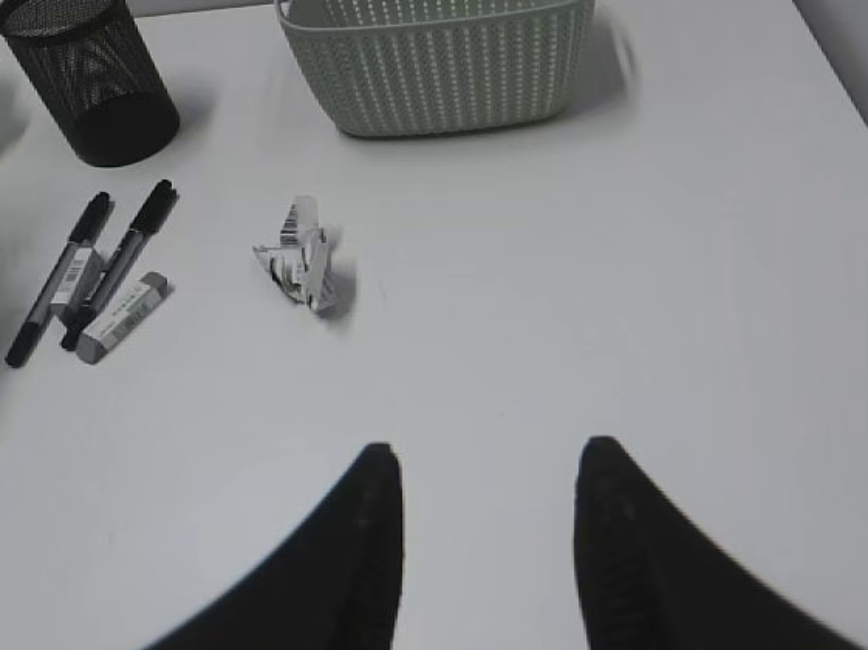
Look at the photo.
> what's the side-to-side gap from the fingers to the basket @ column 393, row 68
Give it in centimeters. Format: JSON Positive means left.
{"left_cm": 5.1}
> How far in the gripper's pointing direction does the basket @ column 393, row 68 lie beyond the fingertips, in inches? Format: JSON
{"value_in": 15.3}
